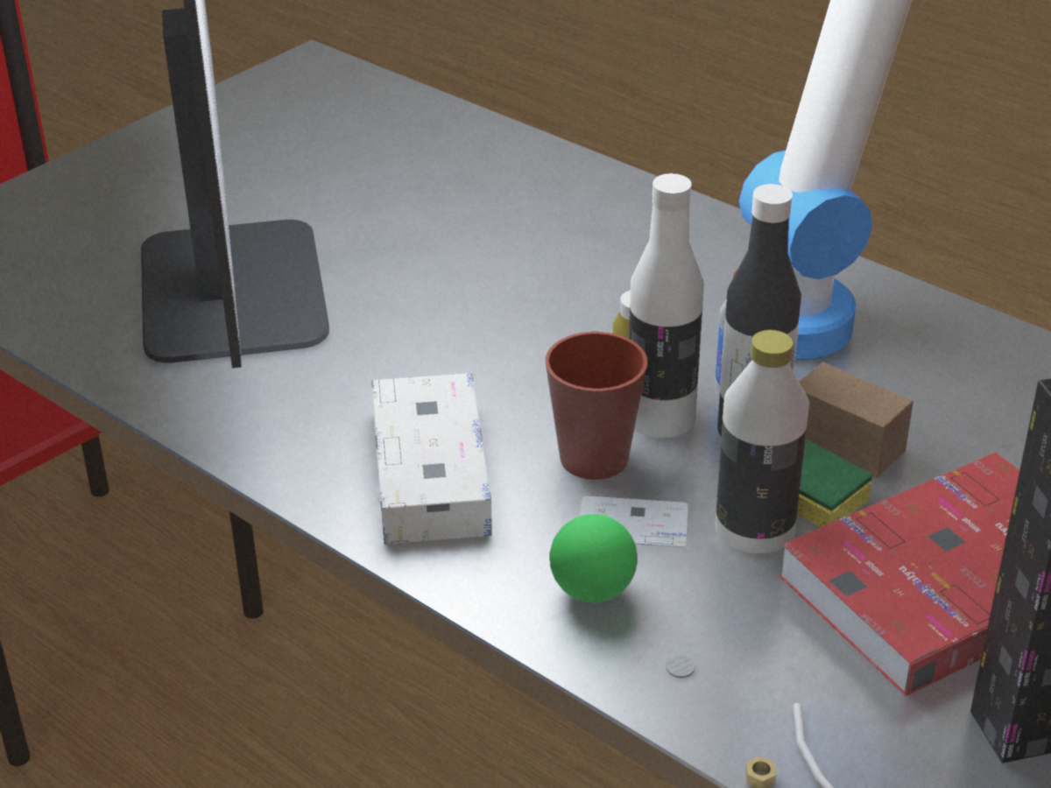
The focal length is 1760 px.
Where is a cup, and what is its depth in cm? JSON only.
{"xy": [595, 413], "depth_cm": 140.1}
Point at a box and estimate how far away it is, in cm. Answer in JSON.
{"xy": [431, 459], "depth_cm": 141.6}
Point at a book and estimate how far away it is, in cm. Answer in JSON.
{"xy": [912, 572], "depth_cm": 131.2}
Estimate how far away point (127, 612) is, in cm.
248.1
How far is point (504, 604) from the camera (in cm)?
133.5
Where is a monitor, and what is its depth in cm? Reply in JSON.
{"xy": [258, 249], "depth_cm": 172.9}
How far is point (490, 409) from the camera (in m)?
1.53
